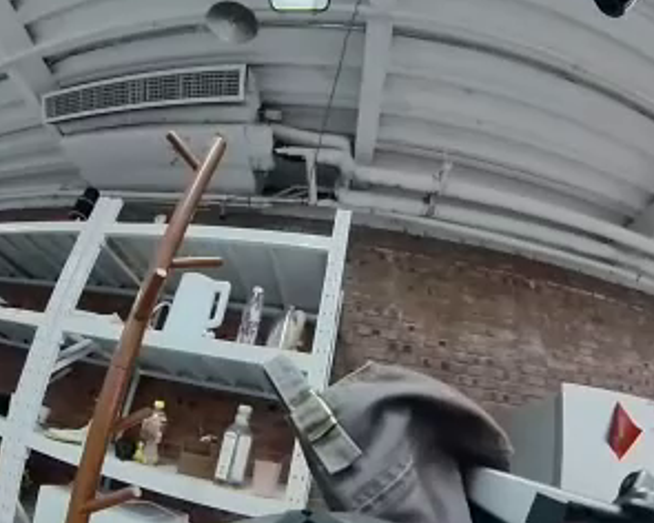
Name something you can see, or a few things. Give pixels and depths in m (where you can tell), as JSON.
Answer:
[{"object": "stand", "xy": [136, 329], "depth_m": 0.440}, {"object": "cap", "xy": [406, 446]}]

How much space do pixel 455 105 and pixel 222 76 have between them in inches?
45.41

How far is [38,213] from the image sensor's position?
86.81 inches

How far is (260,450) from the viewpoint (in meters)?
1.34

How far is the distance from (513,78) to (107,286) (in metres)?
2.42

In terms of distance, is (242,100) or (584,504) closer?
(584,504)

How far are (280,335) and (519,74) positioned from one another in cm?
165.7

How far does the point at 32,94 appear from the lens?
1.56m

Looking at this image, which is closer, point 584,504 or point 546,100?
point 584,504

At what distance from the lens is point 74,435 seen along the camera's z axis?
2.692 feet

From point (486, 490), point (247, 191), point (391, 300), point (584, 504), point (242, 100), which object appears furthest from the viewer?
point (247, 191)

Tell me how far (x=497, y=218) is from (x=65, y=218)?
112.30 inches

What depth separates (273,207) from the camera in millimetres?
1985

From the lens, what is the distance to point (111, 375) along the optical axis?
0.40 m

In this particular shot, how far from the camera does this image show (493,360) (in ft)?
5.39

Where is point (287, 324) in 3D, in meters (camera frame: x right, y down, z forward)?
(-0.134, 0.210, 1.110)

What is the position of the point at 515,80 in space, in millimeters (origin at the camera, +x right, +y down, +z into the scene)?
(913, -925, 1541)

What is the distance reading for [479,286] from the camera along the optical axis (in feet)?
6.17
